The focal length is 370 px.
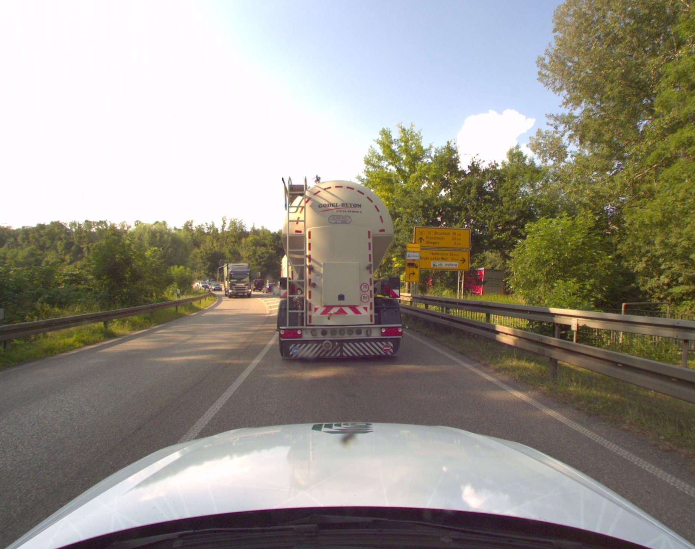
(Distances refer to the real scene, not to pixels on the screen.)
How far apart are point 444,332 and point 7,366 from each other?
10.4 metres

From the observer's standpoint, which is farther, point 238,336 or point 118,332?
point 118,332

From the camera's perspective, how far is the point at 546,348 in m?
5.74

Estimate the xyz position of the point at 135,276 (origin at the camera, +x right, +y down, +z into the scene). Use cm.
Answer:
(-1098, 12, 1861)

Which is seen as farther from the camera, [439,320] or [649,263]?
[649,263]

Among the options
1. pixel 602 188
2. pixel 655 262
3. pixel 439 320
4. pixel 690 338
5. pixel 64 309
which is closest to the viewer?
pixel 690 338

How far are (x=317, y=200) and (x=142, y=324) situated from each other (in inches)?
418

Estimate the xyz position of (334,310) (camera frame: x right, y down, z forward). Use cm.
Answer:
(-27, 72, 725)

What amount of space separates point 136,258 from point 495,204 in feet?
73.5

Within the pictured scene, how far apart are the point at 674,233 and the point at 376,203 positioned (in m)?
24.9

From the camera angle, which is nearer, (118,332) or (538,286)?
(118,332)

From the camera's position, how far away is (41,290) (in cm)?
1615

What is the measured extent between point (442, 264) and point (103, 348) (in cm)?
1411

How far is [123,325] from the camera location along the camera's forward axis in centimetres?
1348

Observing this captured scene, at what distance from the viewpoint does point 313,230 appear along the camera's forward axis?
7.53m

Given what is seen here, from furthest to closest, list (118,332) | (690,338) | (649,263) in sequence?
(649,263) > (118,332) > (690,338)

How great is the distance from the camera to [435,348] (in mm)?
8786

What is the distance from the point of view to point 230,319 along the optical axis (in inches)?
660

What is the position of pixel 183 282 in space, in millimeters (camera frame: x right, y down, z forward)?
(-16387, 806, 35915)

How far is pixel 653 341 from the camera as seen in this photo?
922cm

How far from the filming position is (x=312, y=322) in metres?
7.30

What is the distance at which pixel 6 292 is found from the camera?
15854mm

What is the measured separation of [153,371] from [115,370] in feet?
2.70
